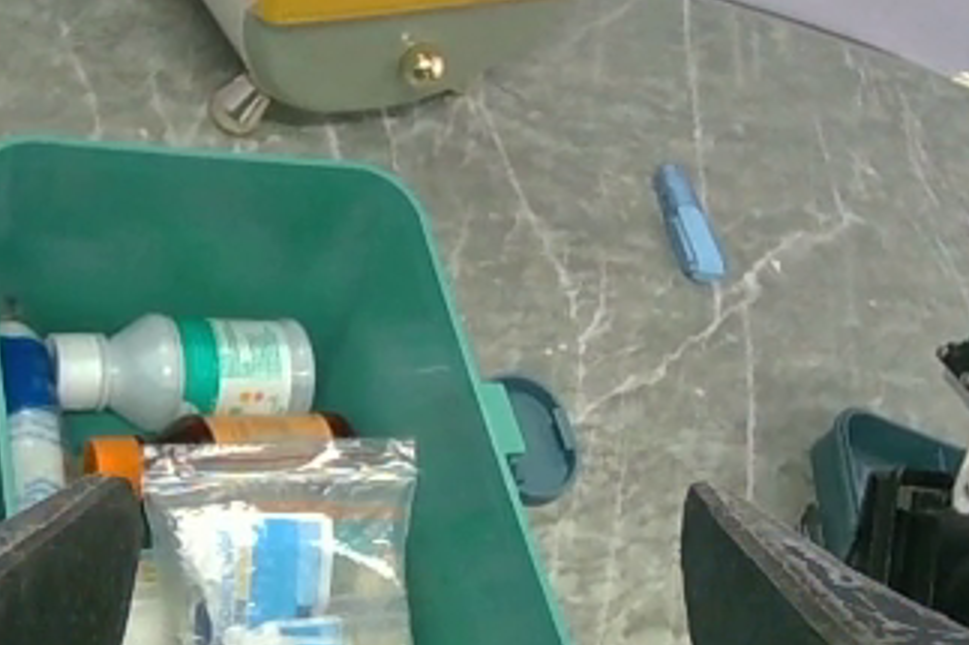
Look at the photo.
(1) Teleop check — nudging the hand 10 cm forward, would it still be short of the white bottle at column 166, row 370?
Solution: Yes.
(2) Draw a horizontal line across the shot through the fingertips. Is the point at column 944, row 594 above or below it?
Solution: Below.
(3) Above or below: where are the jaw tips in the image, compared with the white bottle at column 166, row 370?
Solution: Below.
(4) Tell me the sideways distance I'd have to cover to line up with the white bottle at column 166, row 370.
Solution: 11.1 cm left.
